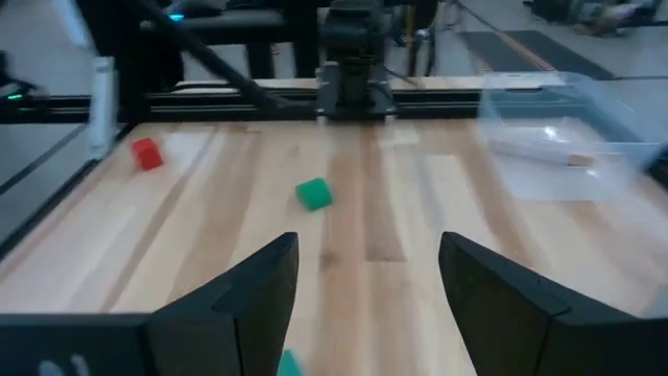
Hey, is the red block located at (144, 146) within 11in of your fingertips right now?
No.
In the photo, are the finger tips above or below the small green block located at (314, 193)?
Below.
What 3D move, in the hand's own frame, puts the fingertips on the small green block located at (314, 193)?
1.5in to the left, then 3.3in down, then 10.4in forward.
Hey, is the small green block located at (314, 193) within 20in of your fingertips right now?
Yes.
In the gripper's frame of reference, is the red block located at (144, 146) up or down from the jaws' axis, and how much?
1.9in down.
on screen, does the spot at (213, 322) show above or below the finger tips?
Below.
